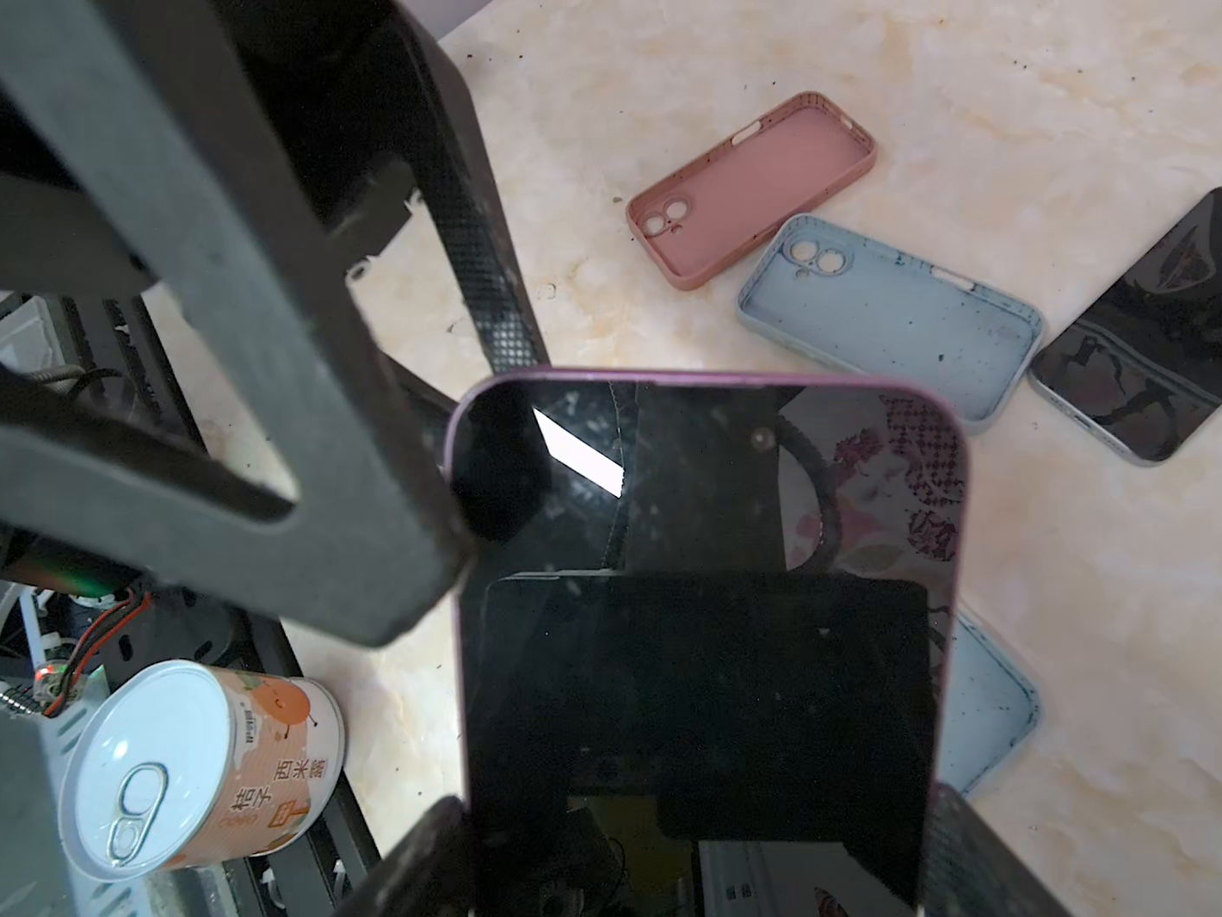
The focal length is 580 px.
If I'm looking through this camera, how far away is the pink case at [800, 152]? ~365 millimetres
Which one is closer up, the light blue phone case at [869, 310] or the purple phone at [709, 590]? The purple phone
